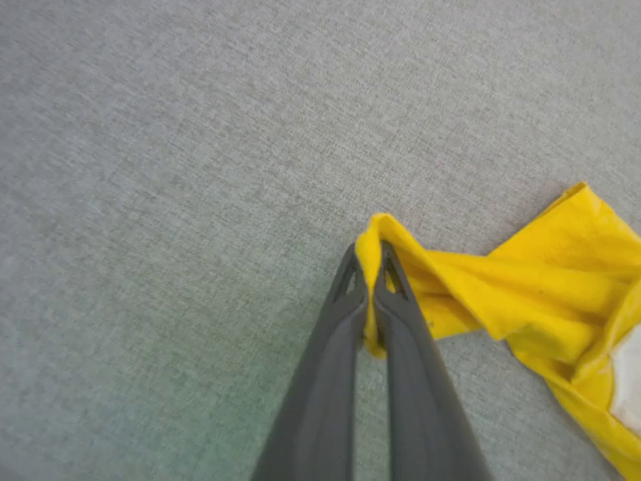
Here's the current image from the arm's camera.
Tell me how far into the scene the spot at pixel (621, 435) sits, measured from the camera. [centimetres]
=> The camera is 10.4 centimetres from the spot at pixel (621, 435).
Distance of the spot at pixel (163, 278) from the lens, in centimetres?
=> It's roughly 10.9 centimetres from the lens.
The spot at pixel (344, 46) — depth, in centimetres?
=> It's about 13.3 centimetres away.
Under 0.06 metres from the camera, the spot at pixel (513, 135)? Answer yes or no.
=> No.
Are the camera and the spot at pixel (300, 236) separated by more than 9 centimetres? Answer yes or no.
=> Yes.
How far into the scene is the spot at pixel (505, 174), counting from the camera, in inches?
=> 5.0 inches from the camera.
